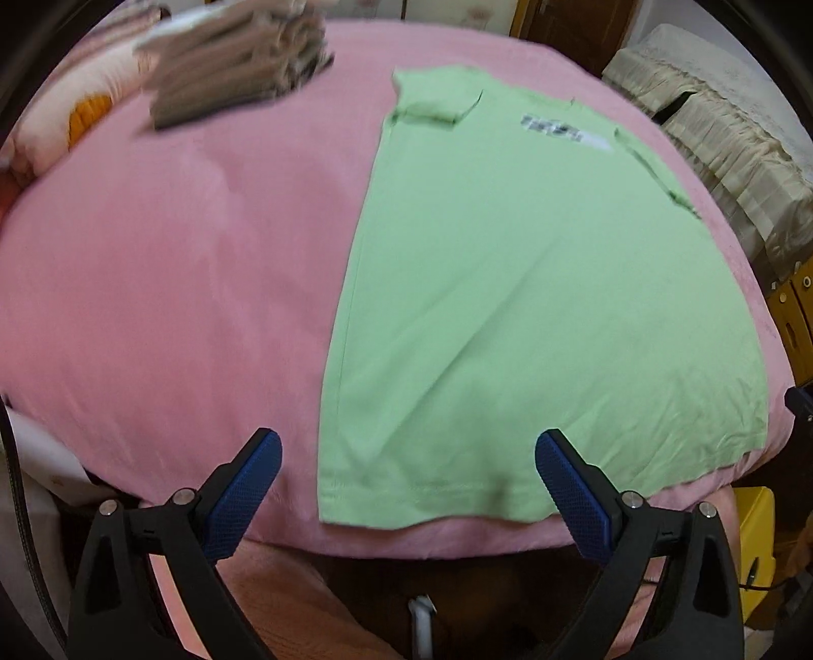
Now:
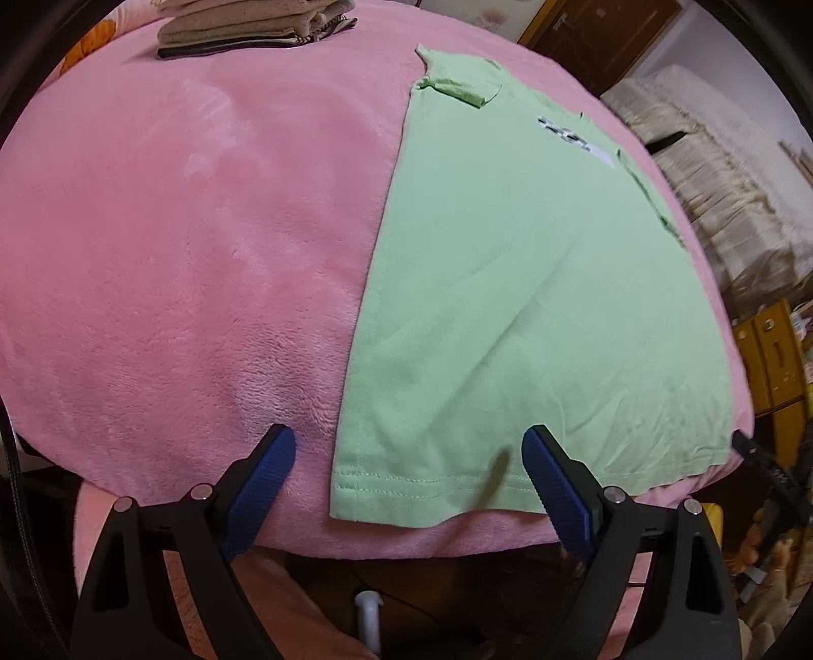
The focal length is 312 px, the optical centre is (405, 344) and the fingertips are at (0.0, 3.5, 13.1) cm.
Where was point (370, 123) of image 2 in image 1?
[341, 177]
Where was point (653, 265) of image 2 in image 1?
[655, 250]
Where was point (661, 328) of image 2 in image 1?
[662, 318]
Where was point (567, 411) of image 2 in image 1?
[532, 425]
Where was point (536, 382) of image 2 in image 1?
[495, 398]
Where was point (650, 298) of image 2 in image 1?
[649, 287]
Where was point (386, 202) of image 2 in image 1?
[350, 255]
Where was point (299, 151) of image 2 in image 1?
[280, 221]
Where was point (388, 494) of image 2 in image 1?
[361, 501]
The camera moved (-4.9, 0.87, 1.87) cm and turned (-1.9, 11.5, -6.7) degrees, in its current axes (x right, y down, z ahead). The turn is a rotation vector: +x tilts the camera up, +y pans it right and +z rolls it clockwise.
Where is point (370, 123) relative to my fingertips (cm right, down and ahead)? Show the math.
In image 1: (341, 177)
Lens distortion: noticeable, but triangulation still works here
Corrected for the turn = (341, 177) rotated by (1.9, -11.5, 6.7) degrees = (293, 142)
Shift in x = 293 - 370 = -77 px
Pixels from centre = 293 - 405 = -112 px
Depth = (focal length * move right - pixels from centre * move ahead) / shift = (312 * (-4.9) - (-112) * 1.87) / (-77) = (-1528.8 - (-209.44)) / (-77) = -1319.36 / (-77) = 17.1 cm
Right of the camera: about -2.3 cm
Down from the camera: about -14.9 cm
Offset = (right, down, depth) - fingertips = (-2.3, -14.9, 17.1) - (0.0, 3.5, 13.1) = (-2.3, -18.4, 4.0) cm
Would closing now pinch that exact spot? no
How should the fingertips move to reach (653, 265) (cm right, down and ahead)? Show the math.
In image 1: (655, 250)
Lens distortion: too large to triangulate
Estimated depth: about 20.7 cm
Right of the camera: about 22.2 cm
Down from the camera: about -7.0 cm
Offset = (right, down, depth) - fingertips = (22.2, -7.0, 20.7) - (0.0, 3.5, 13.1) = (22.2, -10.5, 7.6) cm
Would closing now pinch that exact spot? no
